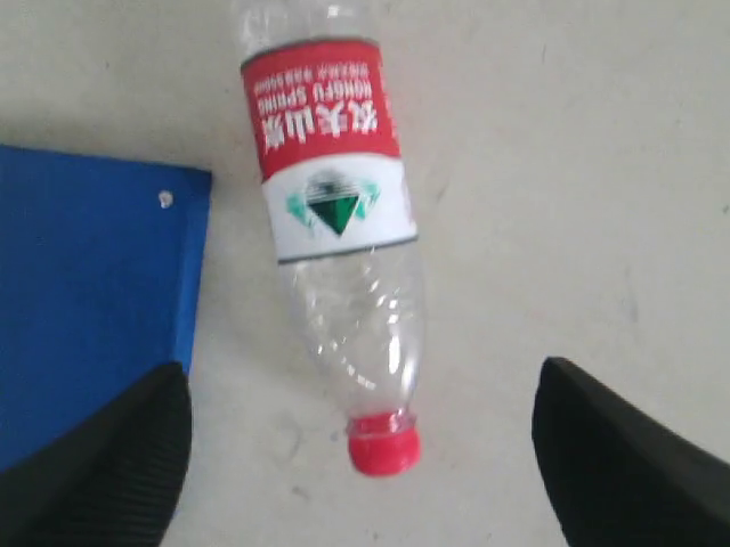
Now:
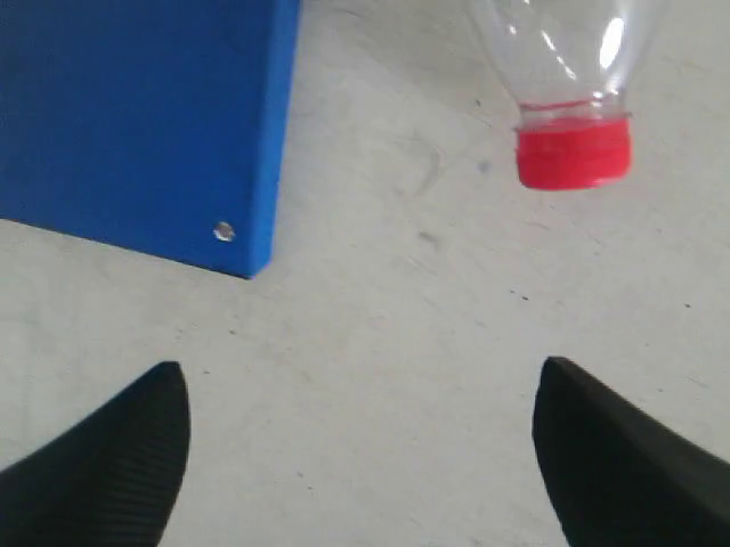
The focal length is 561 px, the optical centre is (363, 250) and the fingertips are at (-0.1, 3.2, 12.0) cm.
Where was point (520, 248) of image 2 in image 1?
[366, 497]
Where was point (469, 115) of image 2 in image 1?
[320, 400]
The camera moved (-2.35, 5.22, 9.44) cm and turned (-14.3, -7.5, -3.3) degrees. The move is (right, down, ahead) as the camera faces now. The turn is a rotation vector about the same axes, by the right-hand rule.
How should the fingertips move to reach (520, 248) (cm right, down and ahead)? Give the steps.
Same point in image 1: (366, 497)
Lens distortion: small
With the camera's turn undone = (366, 497) rotated by (14.3, 7.5, 3.3) degrees = (428, 346)
Disparity in y = 346 - 248 = 98 px
Pixels from centre = 346 - 250 = 96 px
Depth = (focal length * move down - pixels from centre * move ahead) / disparity = (561 * 5.22 - 96 * 9.44) / 98 = (2928.42 - 906.24) / 98 = 2022.18 / 98 = 20.6 cm
Right of the camera = (x - centre x) * depth / focal length = (520 - 363) * 20.6 / 561 = 5.8 cm
Down from the camera = (y - centre y) * depth / focal length = (248 - 250) * 20.6 / 561 = -0.1 cm
From the fingertips = (right, down, depth) - fingertips = (5.8, -0.1, 20.6) - (-0.1, 3.2, 12.0) = (5.9, -3.3, 8.6) cm
Between the fingers? no
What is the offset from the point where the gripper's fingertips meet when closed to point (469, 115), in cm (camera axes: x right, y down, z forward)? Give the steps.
Same point in image 1: (320, 400)
Lens distortion: small
With the camera's turn undone = (320, 400) rotated by (14.3, 7.5, 3.3) degrees = (390, 256)
Disparity in y = 256 - 115 = 141 px
Pixels from centre = 256 - 250 = 6 px
Depth = (focal length * move down - pixels from centre * move ahead) / disparity = (561 * 5.22 - 6 * 9.44) / 141 = (2928.42 - 56.64) / 141 = 2871.78 / 141 = 20.4 cm
Right of the camera = (x - centre x) * depth / focal length = (469 - 363) * 20.4 / 561 = 3.9 cm
Down from the camera = (y - centre y) * depth / focal length = (115 - 250) * 20.4 / 561 = -4.9 cm
From the fingertips = (right, down, depth) - fingertips = (3.9, -4.9, 20.4) - (-0.1, 3.2, 12.0) = (4.0, -8.1, 8.4) cm
Between the fingers? no
